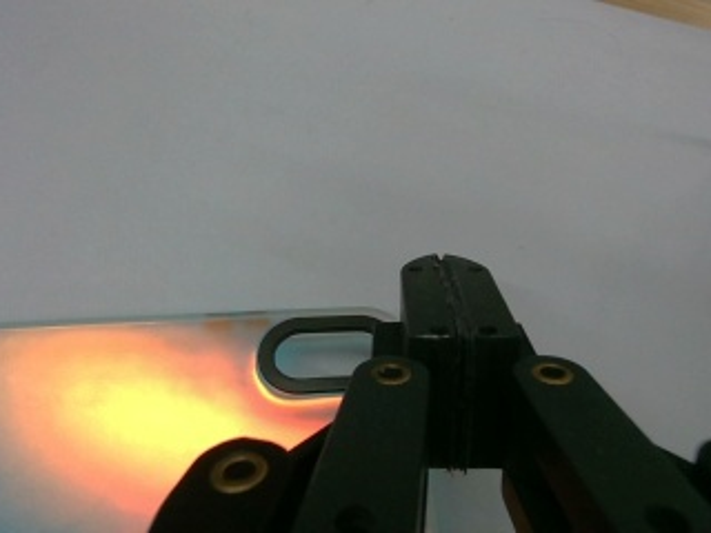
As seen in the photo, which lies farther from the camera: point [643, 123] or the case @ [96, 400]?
Point [643, 123].
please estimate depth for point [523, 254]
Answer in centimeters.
14.5 centimeters.
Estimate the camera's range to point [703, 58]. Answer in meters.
0.216 meters.
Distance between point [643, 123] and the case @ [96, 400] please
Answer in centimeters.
21.0 centimeters.
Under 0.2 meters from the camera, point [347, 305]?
Yes.
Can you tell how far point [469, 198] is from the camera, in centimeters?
15.9 centimeters.
